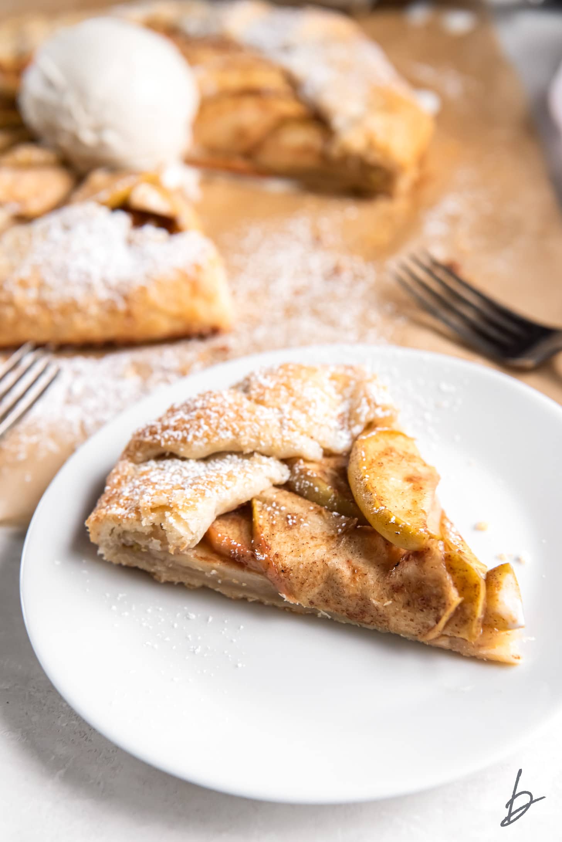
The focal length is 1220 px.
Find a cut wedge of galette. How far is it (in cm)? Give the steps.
Location: (305, 512)
Opposite edges: (130, 444), (517, 593)
Apparent size = √((517 − 130)² + (593 − 444)²) = 415 px
True size ≈ 10.6 cm
Depth = focal length × true size / apparent size = 1220 × 10.6 / 415 = 31.2 cm
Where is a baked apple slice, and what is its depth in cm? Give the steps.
Location: (395, 487)
Opposite edges: (368, 432), (422, 547)
Apparent size = √((422 − 368)² + (547 − 432)²) = 127 px
True size ≈ 3.2 cm
Depth = focal length × true size / apparent size = 1220 × 3.2 / 127 = 30.7 cm
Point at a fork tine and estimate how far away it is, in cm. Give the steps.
Location: (466, 301)
Opposite edges: (408, 257), (520, 336)
Apparent size = √((520 − 408)² + (336 − 257)²) = 137 px
True size ≈ 4.7 cm
Depth = focal length × true size / apparent size = 1220 × 4.7 / 137 = 41.9 cm
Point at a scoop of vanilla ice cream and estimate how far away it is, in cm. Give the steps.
Location: (110, 95)
Opposite edges: (24, 73), (194, 115)
Apparent size = √((194 − 24)² + (115 − 73)²) = 175 px
True size ≈ 7.0 cm
Depth = focal length × true size / apparent size = 1220 × 7.0 / 175 = 48.8 cm
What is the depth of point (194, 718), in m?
0.280
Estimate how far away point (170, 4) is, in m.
0.566
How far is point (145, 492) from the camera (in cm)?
31.5
